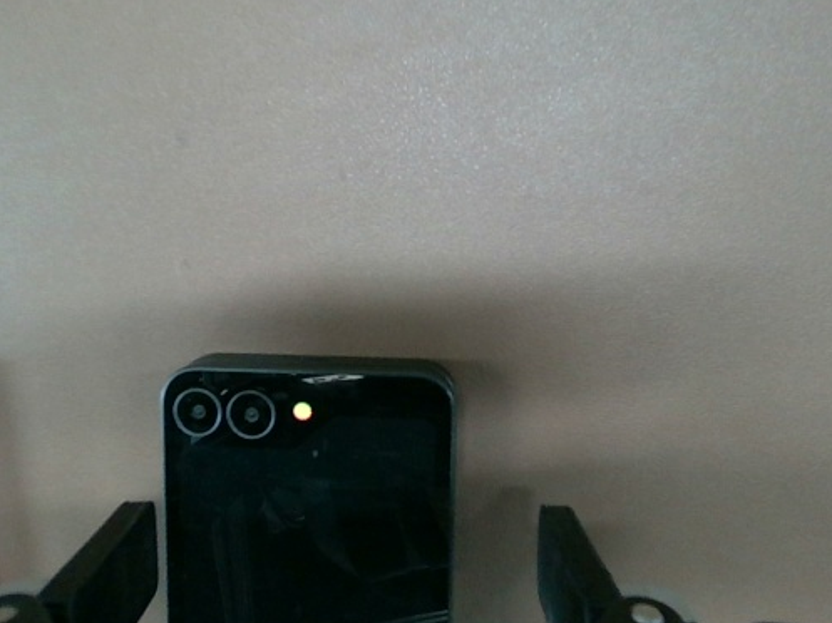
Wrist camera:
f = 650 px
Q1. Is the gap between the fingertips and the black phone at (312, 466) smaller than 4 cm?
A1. Yep.

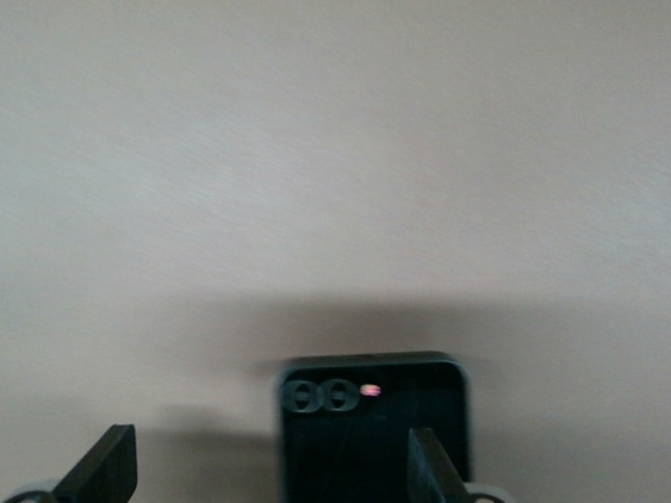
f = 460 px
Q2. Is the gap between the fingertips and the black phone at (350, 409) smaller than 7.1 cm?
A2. Yep.

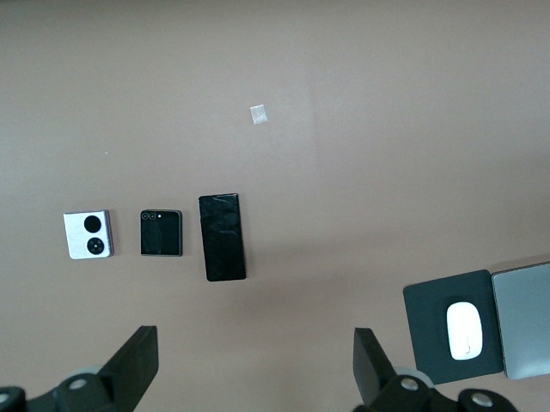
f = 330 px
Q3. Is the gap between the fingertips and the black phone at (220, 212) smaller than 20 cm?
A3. Nope.

